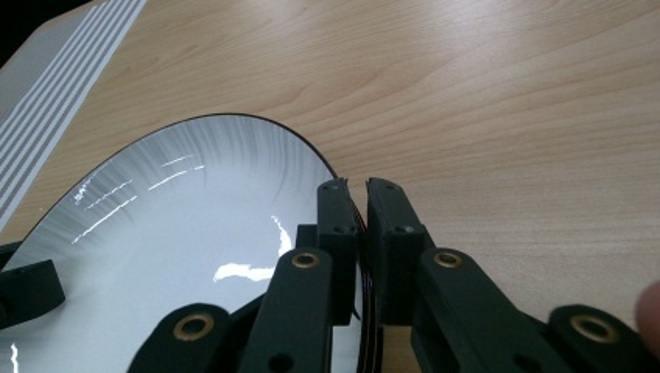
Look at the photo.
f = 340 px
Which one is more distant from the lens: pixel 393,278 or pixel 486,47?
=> pixel 486,47
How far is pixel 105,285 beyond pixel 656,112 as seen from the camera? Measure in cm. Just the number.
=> 3.8
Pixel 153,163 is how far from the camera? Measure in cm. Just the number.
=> 17.7
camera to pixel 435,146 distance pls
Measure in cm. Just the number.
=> 16.5
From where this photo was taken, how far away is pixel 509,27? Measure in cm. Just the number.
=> 18.5
